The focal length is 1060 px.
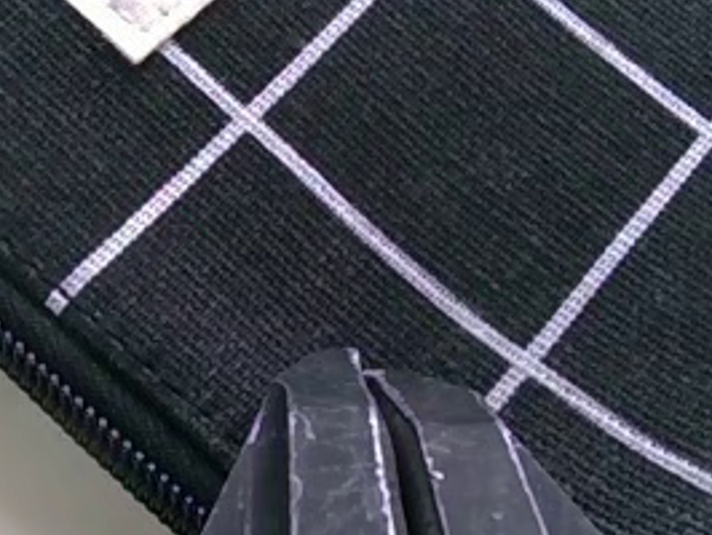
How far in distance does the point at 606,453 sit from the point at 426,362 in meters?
0.020

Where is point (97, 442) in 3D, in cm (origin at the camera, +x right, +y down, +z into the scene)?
(-2.5, 1.7, 10.1)

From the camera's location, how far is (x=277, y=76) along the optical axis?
0.386 feet

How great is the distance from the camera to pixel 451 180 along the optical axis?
0.116m

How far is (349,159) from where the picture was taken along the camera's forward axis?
0.378ft

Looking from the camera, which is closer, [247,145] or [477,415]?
[477,415]

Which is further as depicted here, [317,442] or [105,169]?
[105,169]

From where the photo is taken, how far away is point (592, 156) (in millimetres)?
121

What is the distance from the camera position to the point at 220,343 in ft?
0.339

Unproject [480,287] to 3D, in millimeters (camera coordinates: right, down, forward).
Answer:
(13, 2, 112)

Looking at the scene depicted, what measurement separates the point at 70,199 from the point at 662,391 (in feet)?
0.209

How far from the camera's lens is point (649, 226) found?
119 mm

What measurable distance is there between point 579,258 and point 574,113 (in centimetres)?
1.8

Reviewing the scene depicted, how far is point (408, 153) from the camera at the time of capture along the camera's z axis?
11.7 cm

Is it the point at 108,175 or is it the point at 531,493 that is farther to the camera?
the point at 108,175

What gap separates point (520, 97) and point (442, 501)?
0.065 meters

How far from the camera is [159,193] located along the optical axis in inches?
4.30

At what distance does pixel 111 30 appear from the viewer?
0.380ft

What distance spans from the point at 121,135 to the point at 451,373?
0.139 ft

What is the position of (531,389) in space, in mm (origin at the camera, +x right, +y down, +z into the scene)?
(18, 12, 109)

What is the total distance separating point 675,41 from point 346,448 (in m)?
0.079
